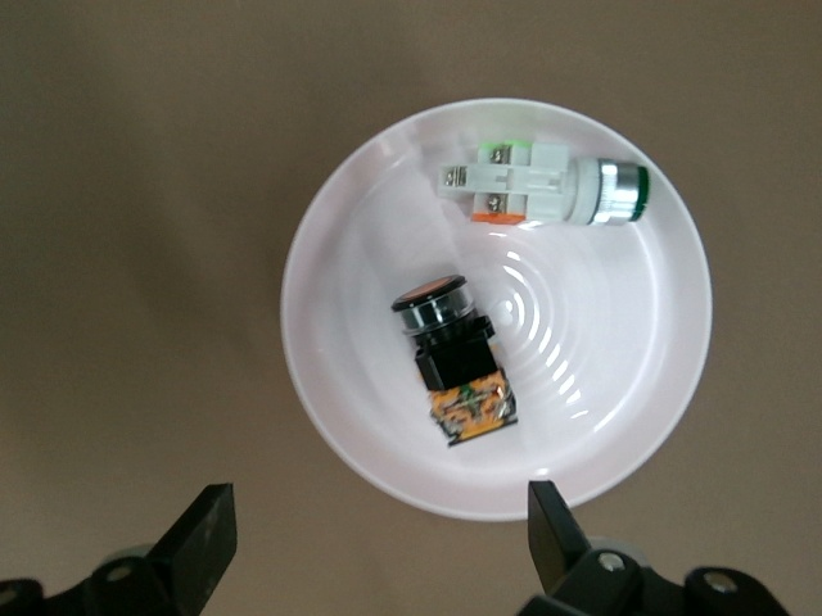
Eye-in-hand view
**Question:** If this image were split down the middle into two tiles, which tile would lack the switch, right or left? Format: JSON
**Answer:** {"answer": "left"}

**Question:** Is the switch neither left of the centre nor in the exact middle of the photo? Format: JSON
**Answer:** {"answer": "yes"}

